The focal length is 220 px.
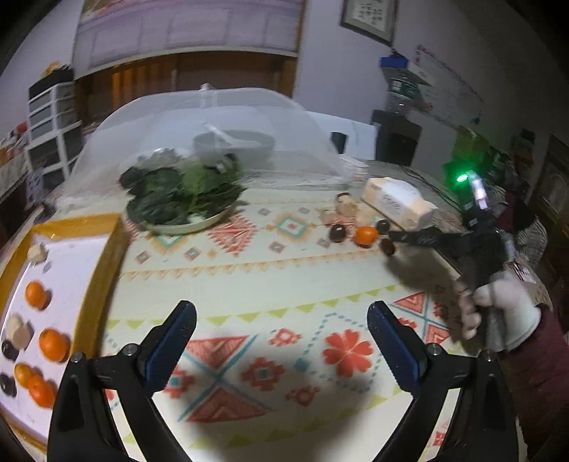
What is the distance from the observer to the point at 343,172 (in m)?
0.444

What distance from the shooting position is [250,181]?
428mm

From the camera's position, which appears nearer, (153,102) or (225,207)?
(225,207)

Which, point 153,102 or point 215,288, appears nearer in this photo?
point 215,288

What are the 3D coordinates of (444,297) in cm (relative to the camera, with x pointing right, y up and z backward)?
(24.2, -8.5, -25.2)

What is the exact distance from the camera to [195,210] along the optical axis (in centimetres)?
30.2

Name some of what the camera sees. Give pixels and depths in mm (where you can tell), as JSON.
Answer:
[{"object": "yellow-rimmed tray", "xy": [107, 284], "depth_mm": 185}, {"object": "mesh food cover", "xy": [213, 124]}]

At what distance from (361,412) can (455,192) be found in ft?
0.770

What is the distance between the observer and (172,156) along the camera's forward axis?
475 millimetres

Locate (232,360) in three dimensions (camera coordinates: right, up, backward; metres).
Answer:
(-0.044, -0.106, -0.170)

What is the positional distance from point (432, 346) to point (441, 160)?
2.714m

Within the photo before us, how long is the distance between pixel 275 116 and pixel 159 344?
491 millimetres

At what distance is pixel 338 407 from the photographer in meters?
0.143

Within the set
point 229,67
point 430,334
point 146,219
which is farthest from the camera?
point 229,67

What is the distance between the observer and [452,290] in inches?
10.37

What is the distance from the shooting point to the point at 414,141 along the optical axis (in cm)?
133.4

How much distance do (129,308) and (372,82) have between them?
1.849 metres

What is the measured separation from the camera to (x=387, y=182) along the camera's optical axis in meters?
0.402
